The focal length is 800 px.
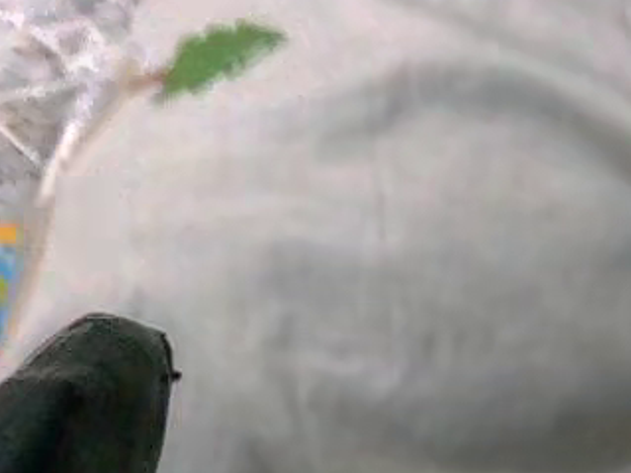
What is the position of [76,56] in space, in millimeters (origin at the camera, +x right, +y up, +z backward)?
(-177, 132, -624)

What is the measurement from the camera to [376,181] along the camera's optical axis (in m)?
0.228

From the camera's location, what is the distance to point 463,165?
0.223 meters

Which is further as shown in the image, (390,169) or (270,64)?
(270,64)

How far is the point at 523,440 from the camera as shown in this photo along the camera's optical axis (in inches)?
8.69

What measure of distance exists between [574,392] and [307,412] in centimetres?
7.5

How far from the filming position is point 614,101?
219mm

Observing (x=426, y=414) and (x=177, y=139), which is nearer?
(x=426, y=414)

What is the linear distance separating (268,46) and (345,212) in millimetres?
76

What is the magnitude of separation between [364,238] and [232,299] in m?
0.041

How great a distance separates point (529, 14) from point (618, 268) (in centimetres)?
8.7

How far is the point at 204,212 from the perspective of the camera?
0.786 feet

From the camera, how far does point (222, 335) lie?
22.8cm

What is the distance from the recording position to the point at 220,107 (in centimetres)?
25.9

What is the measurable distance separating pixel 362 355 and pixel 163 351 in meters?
0.125

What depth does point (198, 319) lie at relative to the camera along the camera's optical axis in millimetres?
230

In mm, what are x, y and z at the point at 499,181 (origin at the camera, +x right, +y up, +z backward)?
(51, 15, -219)

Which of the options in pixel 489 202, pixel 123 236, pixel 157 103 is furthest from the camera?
pixel 157 103

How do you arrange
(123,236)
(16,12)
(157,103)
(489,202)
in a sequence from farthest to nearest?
(16,12) > (157,103) > (123,236) > (489,202)

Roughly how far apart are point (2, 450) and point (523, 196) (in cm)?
17.4

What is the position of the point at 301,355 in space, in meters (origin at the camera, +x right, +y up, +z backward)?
(-0.004, -0.033, -0.223)

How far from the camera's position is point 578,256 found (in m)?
0.212
